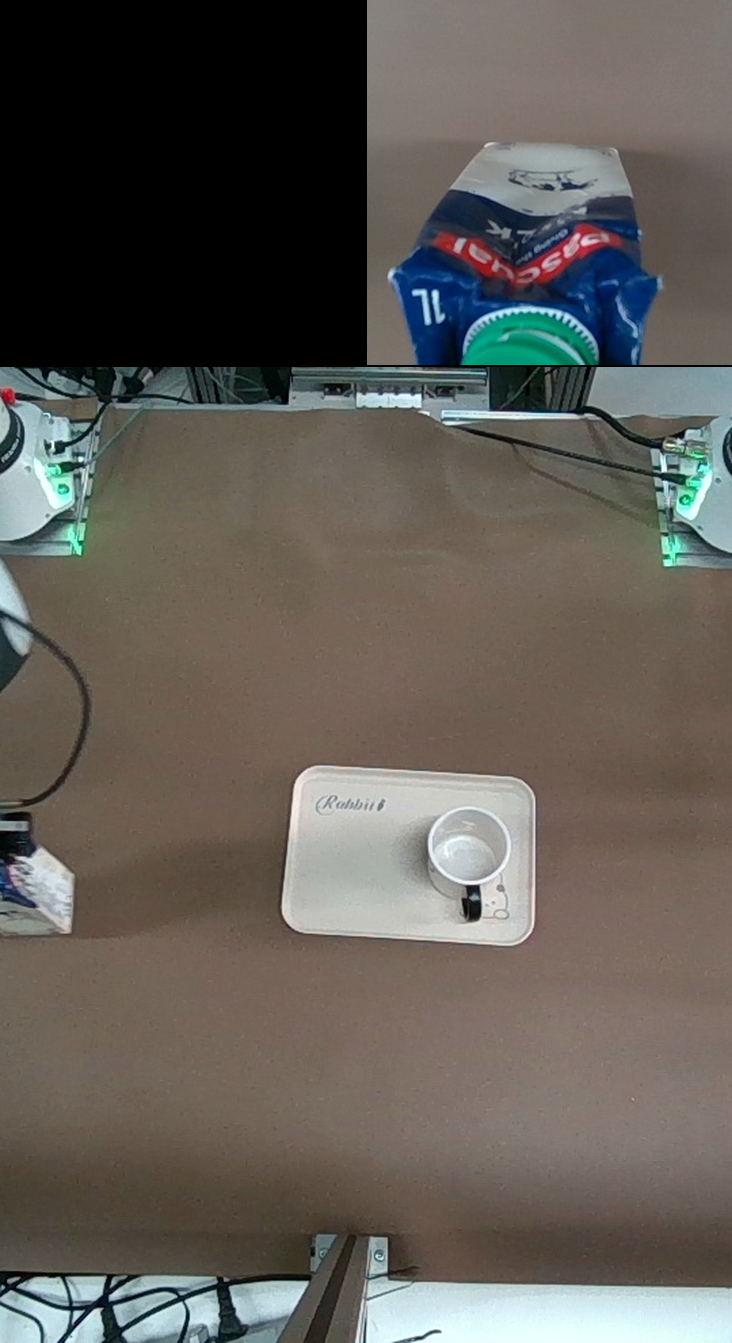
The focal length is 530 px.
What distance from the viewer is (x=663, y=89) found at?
0.376m

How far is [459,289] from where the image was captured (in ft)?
0.453

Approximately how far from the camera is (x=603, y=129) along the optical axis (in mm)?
381

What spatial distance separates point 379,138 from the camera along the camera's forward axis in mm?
378

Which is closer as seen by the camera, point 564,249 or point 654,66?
point 564,249

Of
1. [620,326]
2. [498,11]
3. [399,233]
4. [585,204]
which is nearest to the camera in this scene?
[620,326]

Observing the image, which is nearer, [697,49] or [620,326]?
[620,326]

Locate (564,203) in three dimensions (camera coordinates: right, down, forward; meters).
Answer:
(0.006, 0.008, 0.216)

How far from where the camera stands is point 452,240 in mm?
160

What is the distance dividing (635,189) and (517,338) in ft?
0.910

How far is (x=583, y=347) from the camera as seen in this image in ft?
0.423

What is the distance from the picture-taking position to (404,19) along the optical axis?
0.361 metres

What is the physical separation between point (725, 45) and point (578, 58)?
0.106 m

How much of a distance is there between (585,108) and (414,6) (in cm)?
13.6

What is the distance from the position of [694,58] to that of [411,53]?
198mm

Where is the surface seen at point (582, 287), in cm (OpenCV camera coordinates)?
(0.9, 2.8, 14.1)

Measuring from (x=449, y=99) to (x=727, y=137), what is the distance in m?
0.203

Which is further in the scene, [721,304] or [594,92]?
[721,304]

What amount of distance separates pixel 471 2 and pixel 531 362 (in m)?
0.292

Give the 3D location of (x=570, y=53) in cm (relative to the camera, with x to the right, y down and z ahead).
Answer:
(1.4, -9.0, 36.8)

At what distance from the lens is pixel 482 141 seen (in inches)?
14.98

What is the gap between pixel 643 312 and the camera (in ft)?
0.447

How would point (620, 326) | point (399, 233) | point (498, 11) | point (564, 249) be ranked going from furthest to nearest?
point (399, 233)
point (498, 11)
point (564, 249)
point (620, 326)
